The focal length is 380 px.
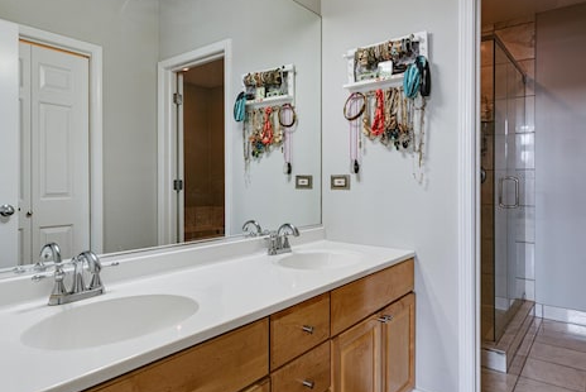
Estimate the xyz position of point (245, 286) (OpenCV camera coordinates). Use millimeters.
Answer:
(-153, 292, 1261)

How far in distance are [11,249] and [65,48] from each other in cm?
64

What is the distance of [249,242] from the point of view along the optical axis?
182cm

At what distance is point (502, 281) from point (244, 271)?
202 centimetres

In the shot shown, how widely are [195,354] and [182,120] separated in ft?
3.36

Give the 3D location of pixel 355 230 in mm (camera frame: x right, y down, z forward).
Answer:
(343, 185, 2072)

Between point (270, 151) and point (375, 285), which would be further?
point (270, 151)

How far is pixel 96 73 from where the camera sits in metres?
1.32

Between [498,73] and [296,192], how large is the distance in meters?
1.57

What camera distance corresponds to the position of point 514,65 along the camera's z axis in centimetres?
280

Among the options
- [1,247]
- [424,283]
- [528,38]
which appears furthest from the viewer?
[528,38]

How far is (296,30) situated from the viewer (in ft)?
6.85

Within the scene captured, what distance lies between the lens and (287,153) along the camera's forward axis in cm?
210

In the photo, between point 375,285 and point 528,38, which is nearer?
point 375,285

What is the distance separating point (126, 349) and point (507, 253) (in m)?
2.74

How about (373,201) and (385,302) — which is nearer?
(385,302)

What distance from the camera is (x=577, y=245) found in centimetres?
292

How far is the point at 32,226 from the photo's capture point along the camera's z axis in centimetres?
119

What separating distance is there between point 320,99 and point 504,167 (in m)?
1.50

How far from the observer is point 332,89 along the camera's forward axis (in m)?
2.11

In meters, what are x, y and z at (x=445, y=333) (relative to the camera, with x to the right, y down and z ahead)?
(0.71, 0.63, 1.78)

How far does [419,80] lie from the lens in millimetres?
1713

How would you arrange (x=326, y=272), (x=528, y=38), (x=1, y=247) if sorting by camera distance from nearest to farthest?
(x=1, y=247), (x=326, y=272), (x=528, y=38)
